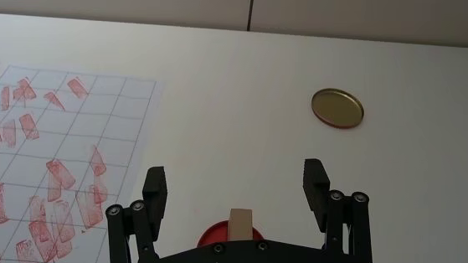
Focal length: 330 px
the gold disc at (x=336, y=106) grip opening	7 cm.
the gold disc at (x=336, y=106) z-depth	42 cm.
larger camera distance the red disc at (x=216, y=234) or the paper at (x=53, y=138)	The paper.
